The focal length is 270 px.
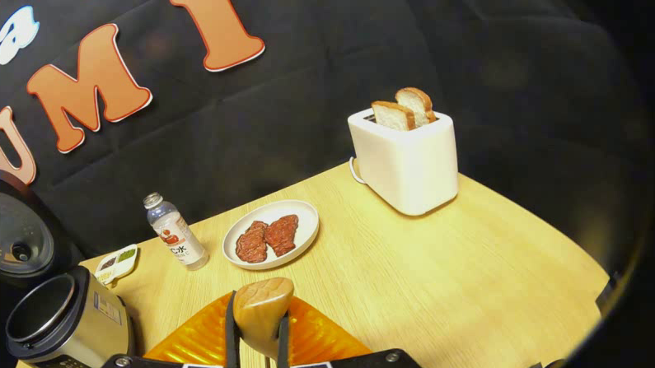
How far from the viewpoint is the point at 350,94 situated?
0.685 m

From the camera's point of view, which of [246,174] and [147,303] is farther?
[246,174]

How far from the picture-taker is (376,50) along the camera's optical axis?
65.2cm

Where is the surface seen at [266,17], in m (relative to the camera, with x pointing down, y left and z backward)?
(-0.477, 0.120, -0.529)

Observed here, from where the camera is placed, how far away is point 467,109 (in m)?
0.716

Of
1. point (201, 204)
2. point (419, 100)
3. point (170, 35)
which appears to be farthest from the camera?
point (201, 204)

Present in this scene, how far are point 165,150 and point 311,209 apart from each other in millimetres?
430

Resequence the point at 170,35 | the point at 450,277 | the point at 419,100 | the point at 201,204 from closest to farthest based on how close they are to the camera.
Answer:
the point at 450,277
the point at 419,100
the point at 170,35
the point at 201,204

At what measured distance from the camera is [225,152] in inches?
25.76

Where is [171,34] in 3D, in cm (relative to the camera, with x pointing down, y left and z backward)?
(-43.2, 35.7, -47.1)

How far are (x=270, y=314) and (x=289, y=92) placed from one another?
2.068 feet

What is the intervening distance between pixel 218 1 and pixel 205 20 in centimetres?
7.1

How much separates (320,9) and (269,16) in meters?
0.144

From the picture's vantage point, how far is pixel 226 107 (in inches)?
23.74

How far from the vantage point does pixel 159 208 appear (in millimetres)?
421

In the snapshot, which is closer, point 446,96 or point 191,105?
point 191,105

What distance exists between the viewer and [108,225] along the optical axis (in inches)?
24.94

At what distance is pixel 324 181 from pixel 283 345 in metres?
0.596

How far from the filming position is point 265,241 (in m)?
0.501

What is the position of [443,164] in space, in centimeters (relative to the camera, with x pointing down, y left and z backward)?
(-3.2, -18.3, -38.0)

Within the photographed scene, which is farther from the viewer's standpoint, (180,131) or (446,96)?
(446,96)

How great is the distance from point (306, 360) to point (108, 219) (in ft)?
2.907

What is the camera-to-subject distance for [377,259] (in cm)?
38.7
